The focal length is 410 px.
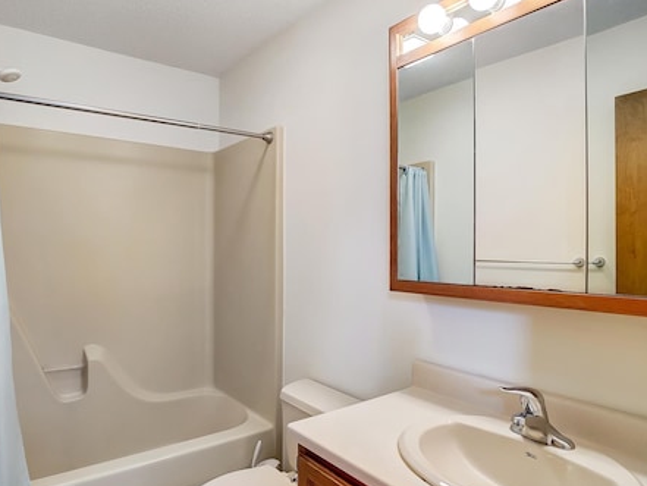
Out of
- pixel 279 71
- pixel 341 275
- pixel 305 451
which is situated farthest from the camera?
pixel 279 71

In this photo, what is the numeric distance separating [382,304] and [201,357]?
5.17 feet

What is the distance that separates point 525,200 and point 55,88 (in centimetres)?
241

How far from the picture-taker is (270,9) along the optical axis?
1955 millimetres

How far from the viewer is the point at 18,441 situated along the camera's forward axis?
4.76 feet

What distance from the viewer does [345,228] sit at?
177cm

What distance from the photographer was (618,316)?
1.07 metres

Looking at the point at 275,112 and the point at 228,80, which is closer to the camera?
the point at 275,112

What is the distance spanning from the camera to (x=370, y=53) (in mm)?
1673

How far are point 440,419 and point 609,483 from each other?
1.30 feet

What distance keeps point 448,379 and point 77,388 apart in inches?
81.0

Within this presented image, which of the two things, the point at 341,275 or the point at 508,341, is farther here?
the point at 341,275

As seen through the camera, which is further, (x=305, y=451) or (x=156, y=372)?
(x=156, y=372)

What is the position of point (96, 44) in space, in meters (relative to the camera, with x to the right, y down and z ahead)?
(-1.30, -1.13, 2.28)

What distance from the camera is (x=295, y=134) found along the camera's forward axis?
6.79 feet

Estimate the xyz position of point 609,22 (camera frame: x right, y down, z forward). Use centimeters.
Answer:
(69, -53, 106)

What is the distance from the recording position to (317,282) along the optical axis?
1920 mm

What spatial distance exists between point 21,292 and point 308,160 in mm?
1683

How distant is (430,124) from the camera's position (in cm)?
144

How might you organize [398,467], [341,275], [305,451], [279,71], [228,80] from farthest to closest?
1. [228,80]
2. [279,71]
3. [341,275]
4. [305,451]
5. [398,467]

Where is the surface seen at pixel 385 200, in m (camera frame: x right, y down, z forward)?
(0.23, -0.16, 1.60)

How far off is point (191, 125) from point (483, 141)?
4.49 ft

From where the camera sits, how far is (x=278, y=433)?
206cm
